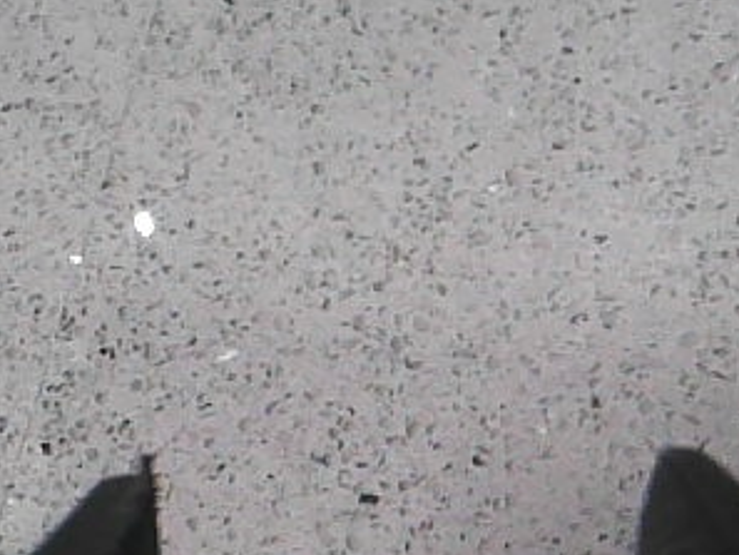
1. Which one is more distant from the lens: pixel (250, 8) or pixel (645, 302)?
Pixel (250, 8) is deeper.
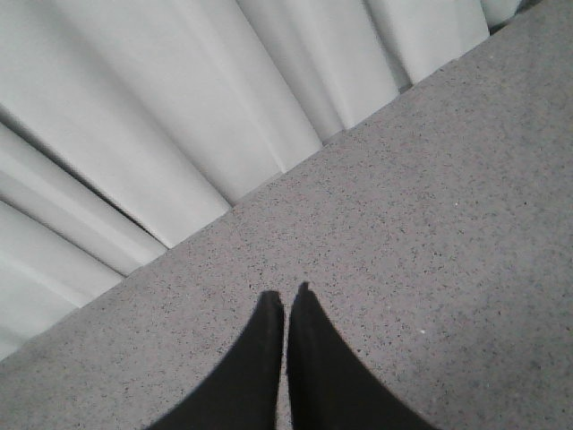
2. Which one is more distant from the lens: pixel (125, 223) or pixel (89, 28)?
Pixel (125, 223) is deeper.
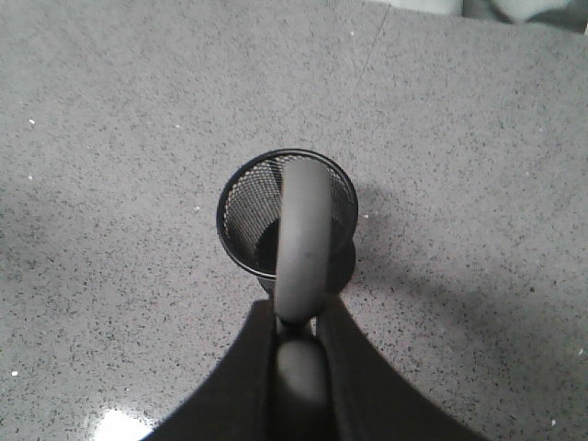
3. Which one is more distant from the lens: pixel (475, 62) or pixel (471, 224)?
Pixel (475, 62) is deeper.
